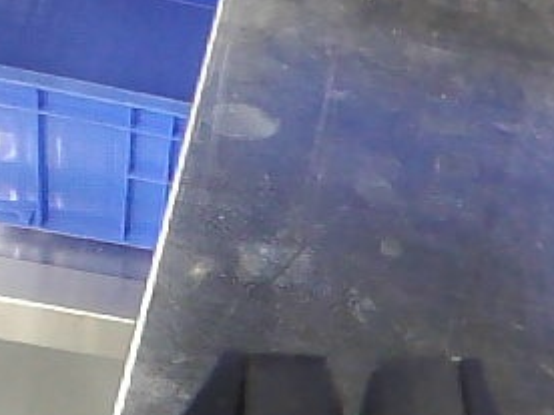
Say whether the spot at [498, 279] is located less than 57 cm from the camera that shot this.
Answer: Yep
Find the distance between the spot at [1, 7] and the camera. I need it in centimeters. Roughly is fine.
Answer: 97
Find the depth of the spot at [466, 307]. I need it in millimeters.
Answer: 310
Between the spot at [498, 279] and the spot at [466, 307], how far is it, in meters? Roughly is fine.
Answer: 0.02
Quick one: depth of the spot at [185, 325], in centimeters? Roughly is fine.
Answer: 29
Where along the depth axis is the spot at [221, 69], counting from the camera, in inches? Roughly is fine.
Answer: 14
